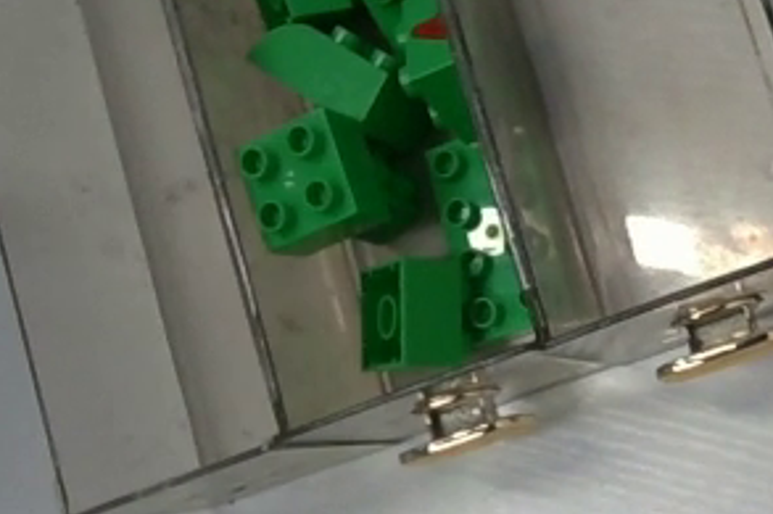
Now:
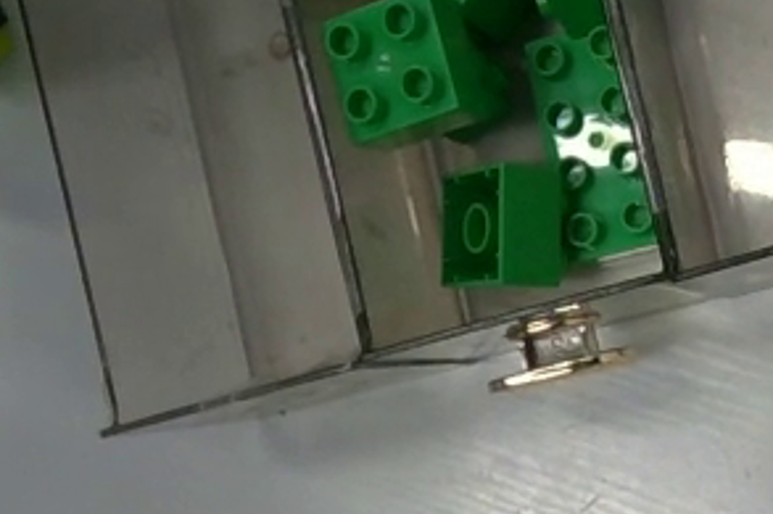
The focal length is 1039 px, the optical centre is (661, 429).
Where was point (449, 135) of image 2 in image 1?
[362, 238]
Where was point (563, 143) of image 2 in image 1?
[466, 237]
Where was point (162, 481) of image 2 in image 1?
out of view
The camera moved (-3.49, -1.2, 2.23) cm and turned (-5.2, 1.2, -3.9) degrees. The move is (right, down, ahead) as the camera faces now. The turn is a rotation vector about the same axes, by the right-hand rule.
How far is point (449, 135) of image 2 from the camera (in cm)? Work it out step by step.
Match in image 1: (362, 238)
Lens distortion: small
With the camera's turn undone = (362, 238) rotated by (5.2, -1.2, 3.9) degrees = (349, 116)
Parallax in x = 349 − 449 = -100 px
Pixels from centre = 349 − 661 = -312 px
Depth = (focal length × move right − pixels from centre × move ahead) / parallax = (1039 × (-3.49) − (-312) × 2.23) / (-100) = (-3626.11 − (-695.76)) / (-100) = -2930.35 / (-100) = 29.3 cm
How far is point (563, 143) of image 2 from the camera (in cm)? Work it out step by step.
Match in image 1: (466, 237)
Lens distortion: small
With the camera's turn undone = (466, 237) rotated by (5.2, -1.2, 3.9) degrees = (456, 123)
Parallax in x = 456 − 563 = -107 px
Pixels from centre = 456 − 661 = -205 px
Depth = (focal length × move right − pixels from centre × move ahead) / parallax = (1039 × (-3.49) − (-205) × 2.23) / (-107) = (-3626.11 − (-457.15)) / (-107) = -3168.96 / (-107) = 29.6 cm
